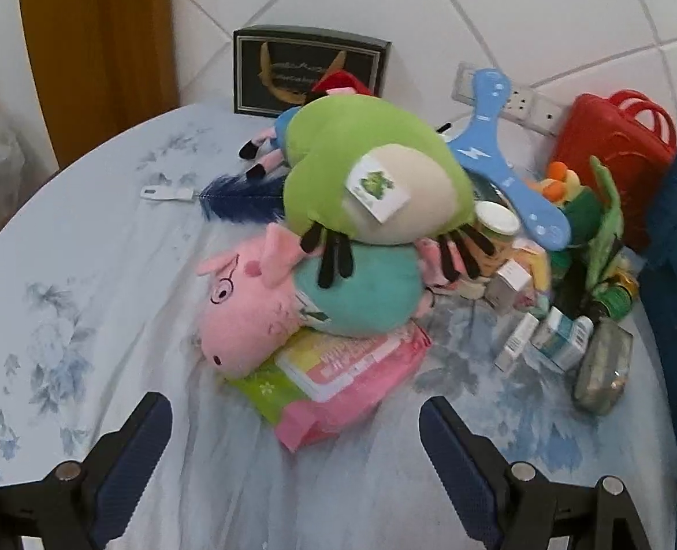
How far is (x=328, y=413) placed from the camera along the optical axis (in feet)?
0.736

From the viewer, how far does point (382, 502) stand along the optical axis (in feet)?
0.700

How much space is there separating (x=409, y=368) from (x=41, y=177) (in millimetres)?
1329

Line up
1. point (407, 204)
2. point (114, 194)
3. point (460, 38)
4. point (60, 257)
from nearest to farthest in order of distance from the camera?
1. point (407, 204)
2. point (60, 257)
3. point (114, 194)
4. point (460, 38)

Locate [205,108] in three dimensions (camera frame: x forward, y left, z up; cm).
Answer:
(61.5, 25.1, 33.5)

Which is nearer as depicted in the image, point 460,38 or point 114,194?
point 114,194

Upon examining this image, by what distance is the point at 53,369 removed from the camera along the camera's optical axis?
22.8cm

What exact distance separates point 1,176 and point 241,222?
1010mm

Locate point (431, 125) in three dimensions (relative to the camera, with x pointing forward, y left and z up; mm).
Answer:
(646, -190, 297)

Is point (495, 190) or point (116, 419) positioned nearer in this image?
point (116, 419)

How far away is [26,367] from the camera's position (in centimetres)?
22.1

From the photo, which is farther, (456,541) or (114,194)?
(114,194)

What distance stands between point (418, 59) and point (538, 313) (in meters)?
0.494

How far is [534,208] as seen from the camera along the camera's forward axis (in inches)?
12.92

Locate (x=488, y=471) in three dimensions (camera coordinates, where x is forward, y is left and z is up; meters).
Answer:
(0.072, -0.038, -0.046)

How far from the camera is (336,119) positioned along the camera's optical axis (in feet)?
0.730

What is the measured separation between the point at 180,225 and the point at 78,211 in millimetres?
161

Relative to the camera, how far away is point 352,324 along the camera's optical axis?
9.26 inches

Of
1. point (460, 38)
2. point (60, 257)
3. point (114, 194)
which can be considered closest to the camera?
point (60, 257)

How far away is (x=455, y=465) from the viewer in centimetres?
8.3

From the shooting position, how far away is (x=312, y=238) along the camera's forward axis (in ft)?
0.691

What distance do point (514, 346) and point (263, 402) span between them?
22.9cm

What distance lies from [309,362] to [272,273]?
70mm
